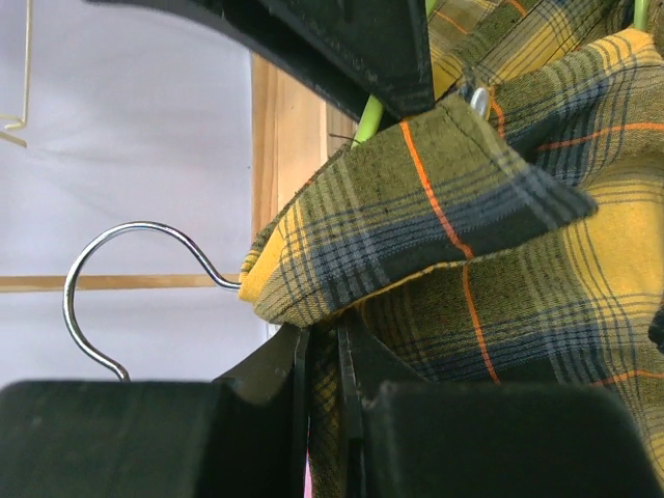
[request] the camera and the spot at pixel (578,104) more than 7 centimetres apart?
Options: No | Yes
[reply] Yes
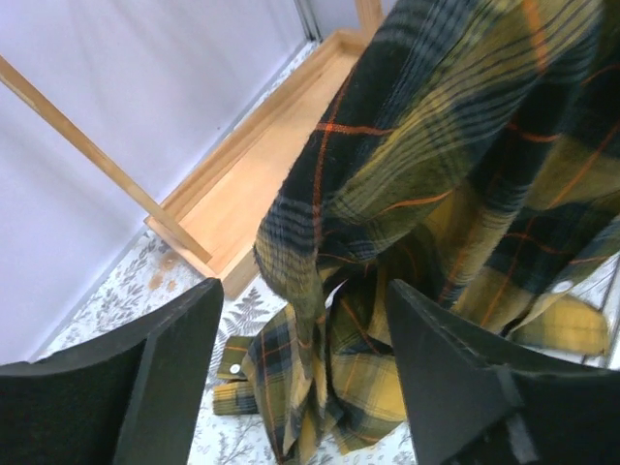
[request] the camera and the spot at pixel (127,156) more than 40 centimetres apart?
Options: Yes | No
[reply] Yes
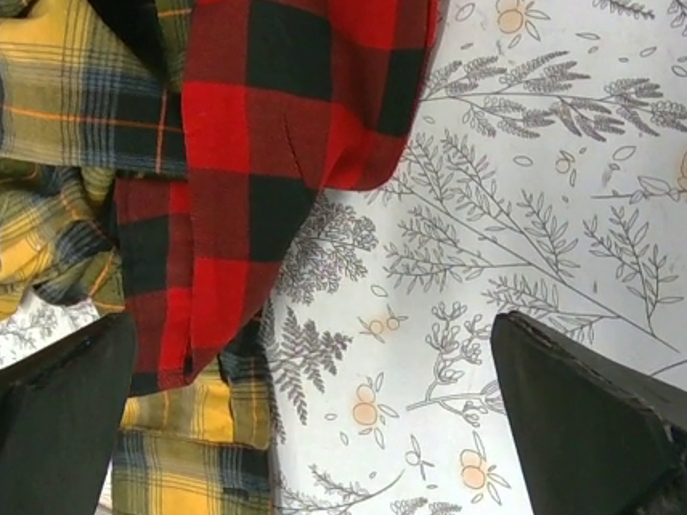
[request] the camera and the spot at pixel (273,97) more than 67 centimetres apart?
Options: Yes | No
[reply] No
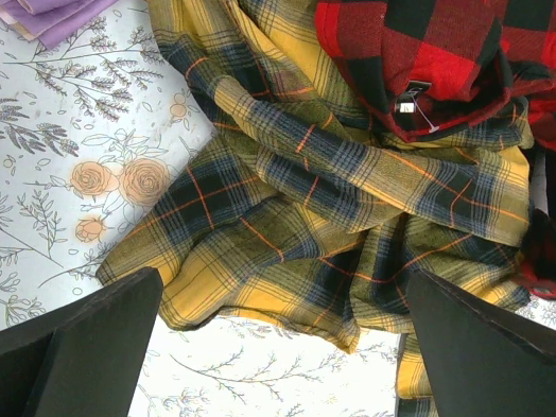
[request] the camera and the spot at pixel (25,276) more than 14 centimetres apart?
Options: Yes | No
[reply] Yes
